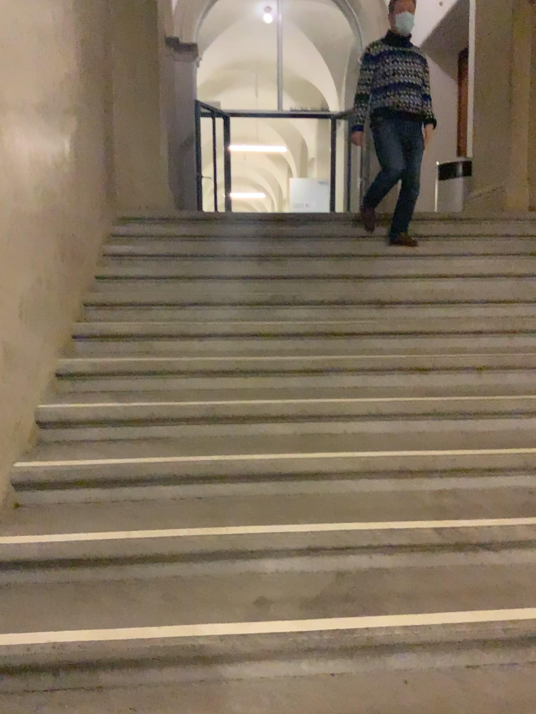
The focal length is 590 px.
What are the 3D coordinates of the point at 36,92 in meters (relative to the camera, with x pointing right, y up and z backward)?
(-0.99, 1.10, -2.54)

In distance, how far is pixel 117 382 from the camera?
110 inches

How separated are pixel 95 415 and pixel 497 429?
1.74m

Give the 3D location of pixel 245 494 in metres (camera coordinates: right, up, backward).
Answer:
(-0.08, -0.55, -2.24)

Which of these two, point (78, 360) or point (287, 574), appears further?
point (78, 360)

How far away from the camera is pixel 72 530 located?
2016 mm

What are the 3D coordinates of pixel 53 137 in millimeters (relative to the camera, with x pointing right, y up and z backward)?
(-1009, 1004, -2799)

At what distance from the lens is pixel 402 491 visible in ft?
7.43

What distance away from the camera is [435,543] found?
2049 millimetres

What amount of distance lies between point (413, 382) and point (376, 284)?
1005mm

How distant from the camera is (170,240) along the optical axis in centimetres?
426

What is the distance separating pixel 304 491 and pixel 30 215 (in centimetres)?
158

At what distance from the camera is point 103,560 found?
1.95 meters

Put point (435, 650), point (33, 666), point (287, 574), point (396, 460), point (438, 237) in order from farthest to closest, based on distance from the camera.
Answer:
point (438, 237) → point (396, 460) → point (287, 574) → point (435, 650) → point (33, 666)

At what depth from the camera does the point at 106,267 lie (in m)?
3.74

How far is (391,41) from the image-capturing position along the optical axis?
13.1ft

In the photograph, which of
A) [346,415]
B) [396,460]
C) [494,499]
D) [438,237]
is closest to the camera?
[494,499]

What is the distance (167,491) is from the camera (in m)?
2.24

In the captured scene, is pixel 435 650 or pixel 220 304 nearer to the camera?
pixel 435 650

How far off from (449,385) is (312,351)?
2.28ft

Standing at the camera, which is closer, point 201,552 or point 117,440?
point 201,552

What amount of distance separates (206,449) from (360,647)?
100cm

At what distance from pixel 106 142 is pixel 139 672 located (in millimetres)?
3529
